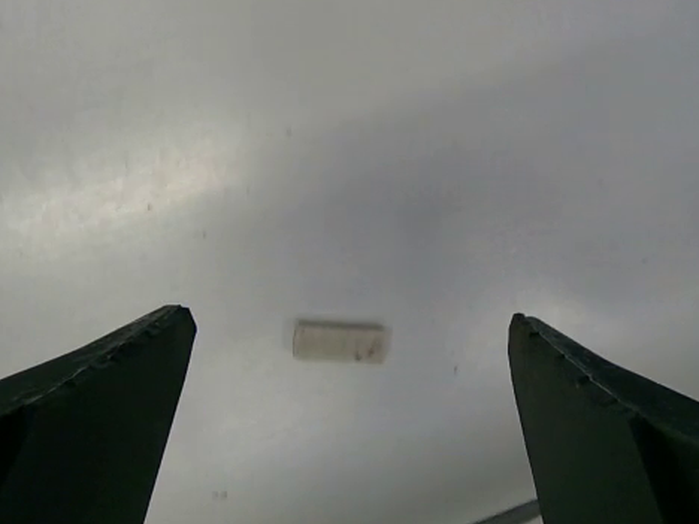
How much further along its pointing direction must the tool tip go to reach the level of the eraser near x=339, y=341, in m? 0.100
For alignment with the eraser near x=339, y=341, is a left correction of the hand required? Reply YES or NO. YES
